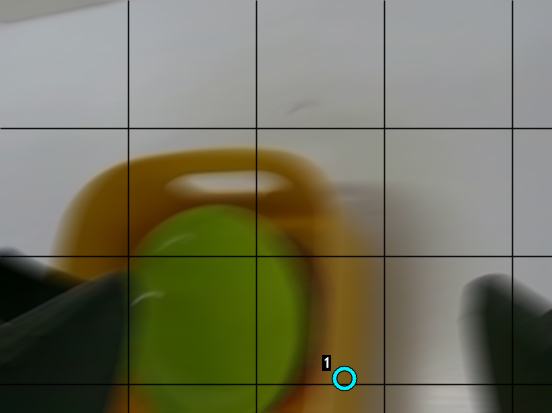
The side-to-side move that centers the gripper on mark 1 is 1.8 cm to the right.
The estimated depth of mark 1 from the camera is 42.7 cm.
